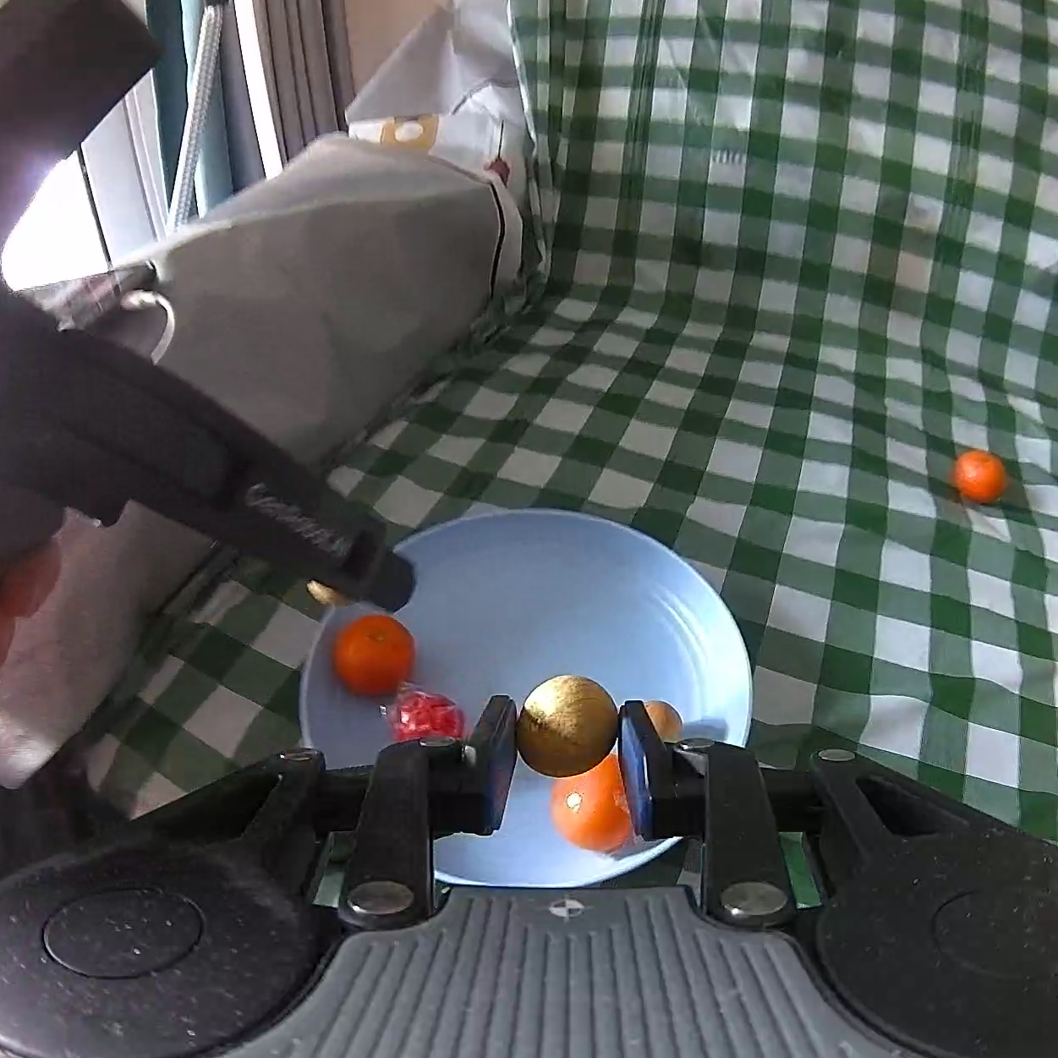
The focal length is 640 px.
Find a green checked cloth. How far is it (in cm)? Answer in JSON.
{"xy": [846, 246], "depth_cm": 46.5}
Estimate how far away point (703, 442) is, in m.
0.408
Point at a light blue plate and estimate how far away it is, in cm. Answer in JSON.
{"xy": [522, 597], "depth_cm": 31.1}
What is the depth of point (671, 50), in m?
0.423
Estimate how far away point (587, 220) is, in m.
0.536
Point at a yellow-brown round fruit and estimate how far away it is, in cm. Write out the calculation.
Location: (568, 719)
Edges: (566, 676), (566, 776)
Size in pixels = 776 - 676 = 100 px
Actual size: about 2.1 cm
Distance from the camera = focal length * actual size / size in pixels = 640 * 2.1 / 100 = 13.4 cm
